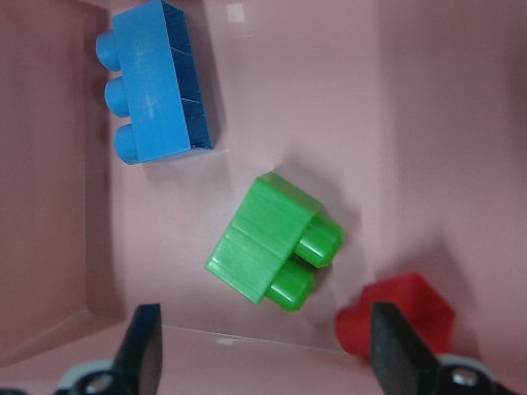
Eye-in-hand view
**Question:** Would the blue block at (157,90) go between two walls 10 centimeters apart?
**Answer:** Yes

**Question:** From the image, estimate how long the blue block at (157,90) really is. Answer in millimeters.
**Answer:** 95 millimeters end to end.

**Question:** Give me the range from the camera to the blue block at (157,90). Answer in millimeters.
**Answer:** The blue block at (157,90) sits about 290 millimeters away.

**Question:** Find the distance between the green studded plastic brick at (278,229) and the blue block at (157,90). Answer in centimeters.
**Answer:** Somewhere around 11.0 centimeters.

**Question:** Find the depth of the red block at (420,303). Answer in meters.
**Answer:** Approximately 0.233 meters.

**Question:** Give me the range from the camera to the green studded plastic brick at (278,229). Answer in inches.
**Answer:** Looks like 10.4 inches.

